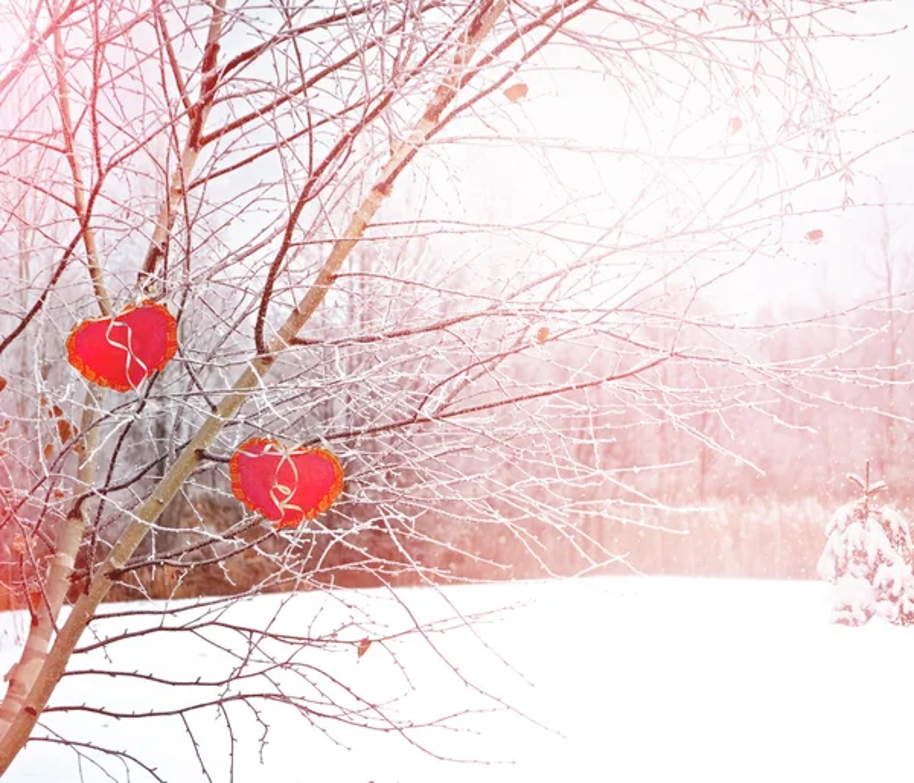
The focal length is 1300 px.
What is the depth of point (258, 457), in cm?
170.5
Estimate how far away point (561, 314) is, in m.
1.71
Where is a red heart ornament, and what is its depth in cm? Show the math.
Location: (285, 480)
Opposite edges: (229, 469), (341, 491)
Size in the image = sqrt((341 - 229)^2 + (491 - 469)^2) = 114 px
Actual size ≈ 15.0 cm
Depth = focal length * actual size / size in the image = 1300 * 15.0 / 114 = 171.1 cm
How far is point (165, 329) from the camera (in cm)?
165.4
